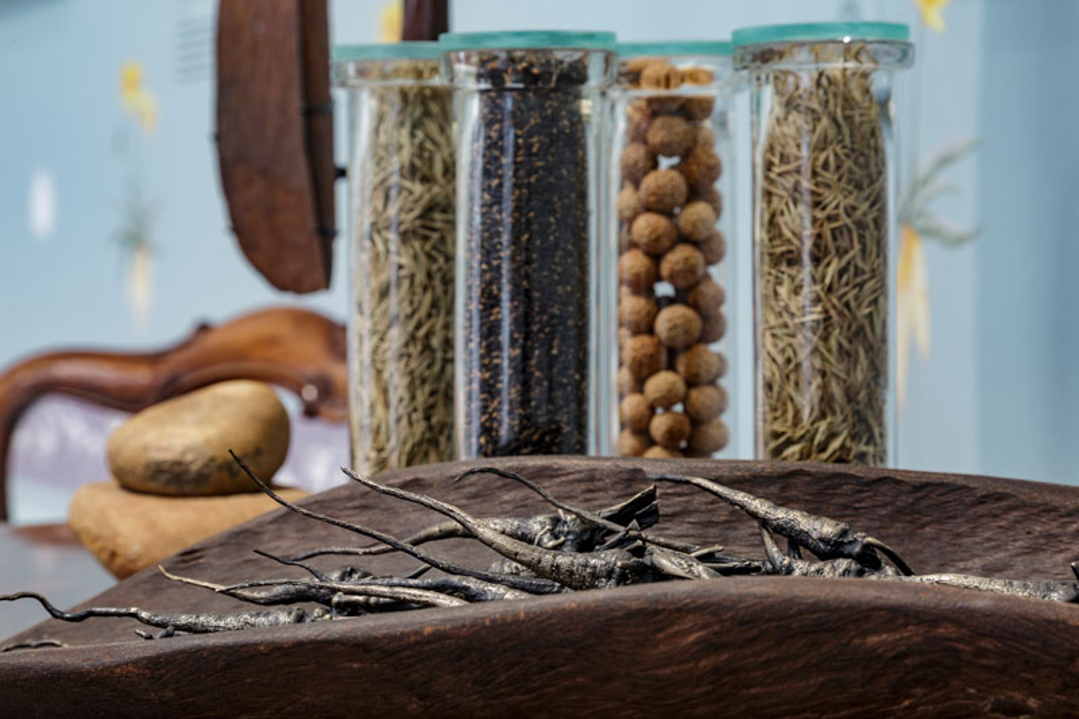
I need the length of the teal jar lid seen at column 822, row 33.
About 6.0 cm.

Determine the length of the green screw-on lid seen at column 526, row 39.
About 6.0 cm.

